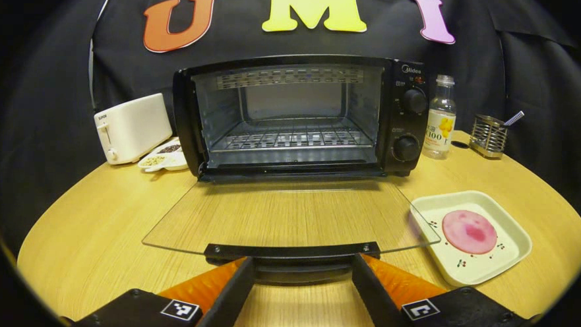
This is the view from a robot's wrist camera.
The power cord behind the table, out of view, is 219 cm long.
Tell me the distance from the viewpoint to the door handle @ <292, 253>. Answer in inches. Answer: Approx. 6.0 in
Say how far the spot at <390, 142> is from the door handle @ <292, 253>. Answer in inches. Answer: Approx. 7.9 in
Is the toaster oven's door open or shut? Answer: Open
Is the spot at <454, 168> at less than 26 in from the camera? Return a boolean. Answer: True
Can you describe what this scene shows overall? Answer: A black toaster oven sits on a rounded, light wood table with its glass door lowered toward the camera, and two gripper fingers with orange parts are near the door handle. Around it are a white appliance on the left, and a clear bottle, a metal mesh holder and a pale tray with a round pink item on the right. A dark cloth with colorful letters hangs behind.
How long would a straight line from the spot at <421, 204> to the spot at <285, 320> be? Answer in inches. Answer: Approx. 8.4 in
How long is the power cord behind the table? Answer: 219 cm
